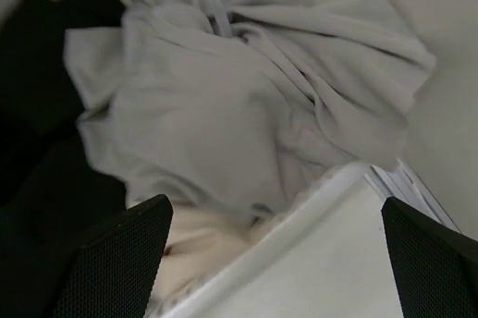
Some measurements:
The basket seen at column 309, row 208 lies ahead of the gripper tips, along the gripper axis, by 2.3 in.
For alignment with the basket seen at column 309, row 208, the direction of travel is right.
